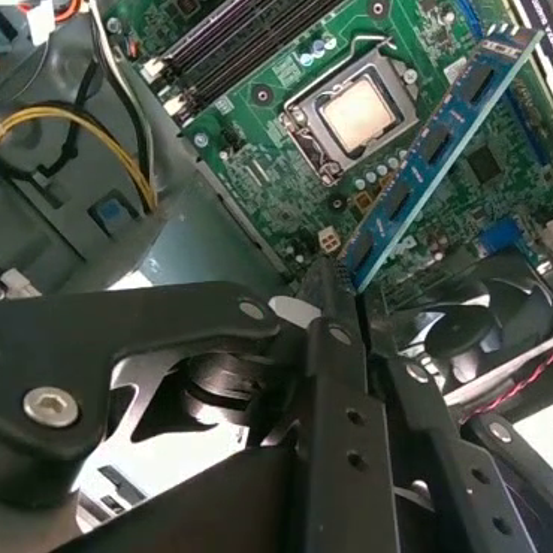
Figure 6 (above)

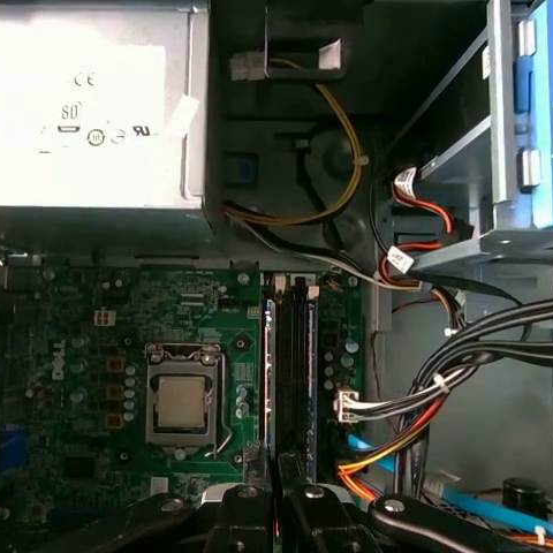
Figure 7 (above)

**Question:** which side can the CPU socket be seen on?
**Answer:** left

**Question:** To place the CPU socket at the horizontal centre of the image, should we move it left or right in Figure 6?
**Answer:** left

